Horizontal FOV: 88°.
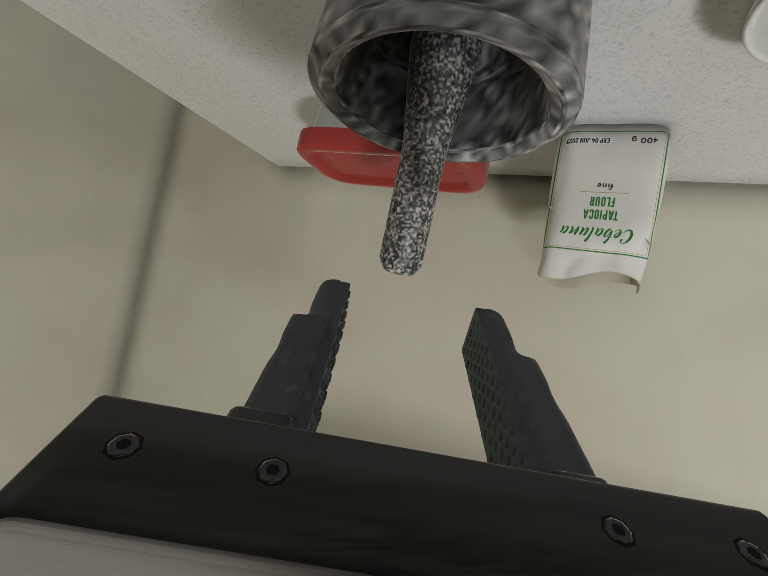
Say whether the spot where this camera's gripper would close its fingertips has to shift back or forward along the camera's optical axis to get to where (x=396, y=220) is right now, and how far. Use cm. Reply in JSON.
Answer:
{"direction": "forward", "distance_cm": 8.3}

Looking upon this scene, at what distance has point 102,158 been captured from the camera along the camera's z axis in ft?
2.105

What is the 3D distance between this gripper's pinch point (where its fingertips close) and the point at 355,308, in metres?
0.409

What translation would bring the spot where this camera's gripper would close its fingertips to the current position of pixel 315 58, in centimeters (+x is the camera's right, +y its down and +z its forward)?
(-3.9, -11.1, 2.1)

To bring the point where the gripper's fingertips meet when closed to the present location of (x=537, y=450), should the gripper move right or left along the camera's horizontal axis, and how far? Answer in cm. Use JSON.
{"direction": "right", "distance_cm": 2.5}

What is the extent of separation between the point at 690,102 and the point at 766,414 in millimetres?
303

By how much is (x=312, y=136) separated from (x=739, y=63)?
0.300m

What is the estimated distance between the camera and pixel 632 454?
414 millimetres

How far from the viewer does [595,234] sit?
1.095ft

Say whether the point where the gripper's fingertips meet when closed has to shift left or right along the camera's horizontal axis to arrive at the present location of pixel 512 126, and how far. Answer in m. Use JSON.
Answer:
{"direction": "right", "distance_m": 0.062}

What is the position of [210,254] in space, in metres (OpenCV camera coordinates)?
(-0.294, -0.057, 0.674)

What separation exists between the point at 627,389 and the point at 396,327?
271 millimetres

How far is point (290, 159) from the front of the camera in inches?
23.49

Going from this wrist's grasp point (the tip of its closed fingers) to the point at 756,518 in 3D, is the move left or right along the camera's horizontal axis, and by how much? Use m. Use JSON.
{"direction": "right", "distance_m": 0.052}

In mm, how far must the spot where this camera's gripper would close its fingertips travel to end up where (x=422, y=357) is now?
371

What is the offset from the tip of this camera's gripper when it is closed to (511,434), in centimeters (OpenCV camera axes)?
(2.1, 2.4, -5.7)

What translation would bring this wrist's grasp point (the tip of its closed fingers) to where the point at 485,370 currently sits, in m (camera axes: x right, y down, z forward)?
(0.022, 0.014, -0.028)

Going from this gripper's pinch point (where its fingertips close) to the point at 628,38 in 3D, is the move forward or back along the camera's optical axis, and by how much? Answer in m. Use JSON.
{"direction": "forward", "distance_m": 0.095}

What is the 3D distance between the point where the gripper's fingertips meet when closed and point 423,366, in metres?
0.372

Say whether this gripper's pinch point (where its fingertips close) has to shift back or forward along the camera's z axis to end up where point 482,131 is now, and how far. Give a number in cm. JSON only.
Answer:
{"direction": "forward", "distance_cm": 8.5}
